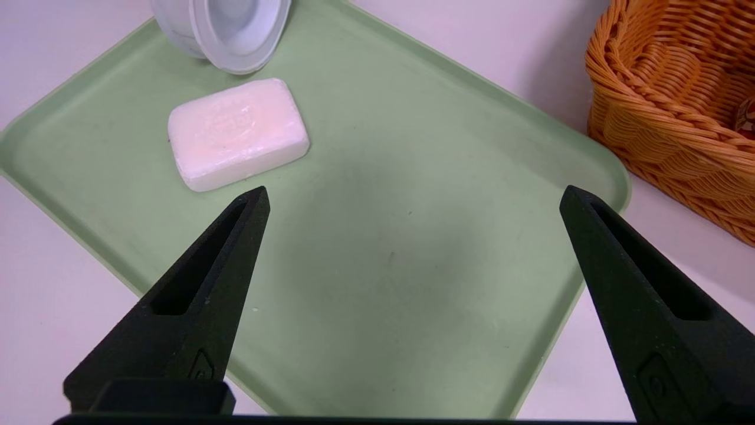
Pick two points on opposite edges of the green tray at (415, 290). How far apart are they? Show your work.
Physical size: about 38.5 cm
Opposite edges: (75, 75), (552, 343)
Size in the image = sqrt((552 - 75)^2 + (343 - 75)^2) = 547 px
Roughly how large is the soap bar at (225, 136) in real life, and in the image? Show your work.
Physical size: about 8.4 cm
Opposite edges: (174, 154), (298, 112)
Size in the image = sqrt((298 - 174)^2 + (154 - 112)^2) = 131 px
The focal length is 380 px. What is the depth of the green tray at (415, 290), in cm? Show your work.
Depth = focal length * physical size / size in the image = 380 * 38.5 / 547 = 26.7 cm
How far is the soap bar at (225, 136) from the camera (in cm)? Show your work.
Depth = focal length * physical size / size in the image = 380 * 8.4 / 131 = 24.4 cm
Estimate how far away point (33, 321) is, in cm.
23.2
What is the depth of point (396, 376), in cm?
22.4
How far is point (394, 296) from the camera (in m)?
0.241
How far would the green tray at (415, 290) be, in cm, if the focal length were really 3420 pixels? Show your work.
Depth = focal length * physical size / size in the image = 3420 * 38.5 / 547 = 240.7 cm
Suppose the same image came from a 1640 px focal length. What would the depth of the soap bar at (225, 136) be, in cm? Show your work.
Depth = focal length * physical size / size in the image = 1640 * 8.4 / 131 = 105.2 cm
